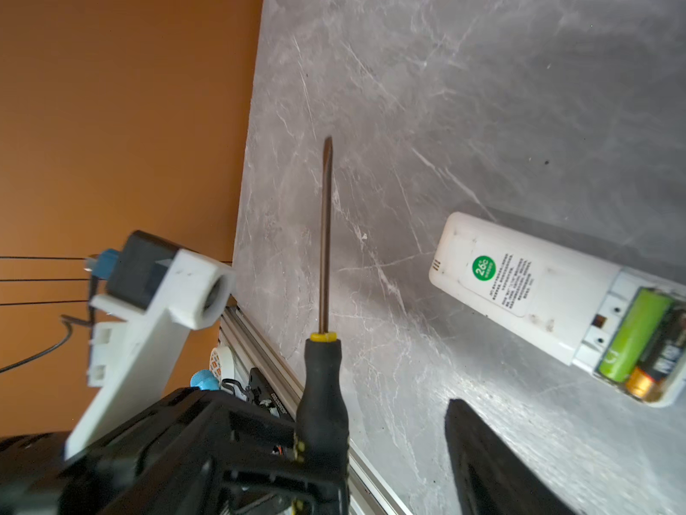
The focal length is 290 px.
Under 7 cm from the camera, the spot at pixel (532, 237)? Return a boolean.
False

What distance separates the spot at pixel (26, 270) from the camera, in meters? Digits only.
0.463

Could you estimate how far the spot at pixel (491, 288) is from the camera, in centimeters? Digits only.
18.3

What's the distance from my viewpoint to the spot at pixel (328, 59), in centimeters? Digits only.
36.1

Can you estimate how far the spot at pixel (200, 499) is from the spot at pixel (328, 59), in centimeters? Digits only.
41.0

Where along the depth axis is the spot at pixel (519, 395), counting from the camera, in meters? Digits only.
0.187

